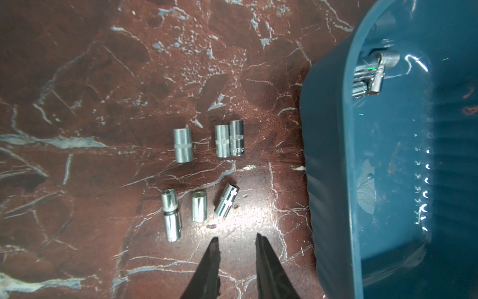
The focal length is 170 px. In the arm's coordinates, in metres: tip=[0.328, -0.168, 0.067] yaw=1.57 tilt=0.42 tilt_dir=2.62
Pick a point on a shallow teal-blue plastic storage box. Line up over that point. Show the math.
Shallow teal-blue plastic storage box: at (333, 155)
Where the gripper would land: (227, 210)
Gap right in the picture ~ 0.053 m
Gap up in the picture ~ 0.046 m
Picture right, in the arm's axes = (cos(yaw), sin(yaw)) = (cos(1.57), sin(1.57)) = (0.001, 1.000)
Picture up, in the arm's axes = (-sin(yaw), cos(yaw)) = (-1.000, 0.001)
Move = gap right * picture right + gap up * picture up = 0.053 * (0.001, 1.000) + 0.046 * (-1.000, 0.001) = (-0.046, 0.053) m
Goal = tip + move = (0.328, -0.168) + (-0.046, 0.053) = (0.282, -0.115) m
Distance to move = sqrt((-0.046)**2 + 0.053**2) = 0.070 m
Already lined up (within 0.02 m)? 0.070 >= 0.02, so no
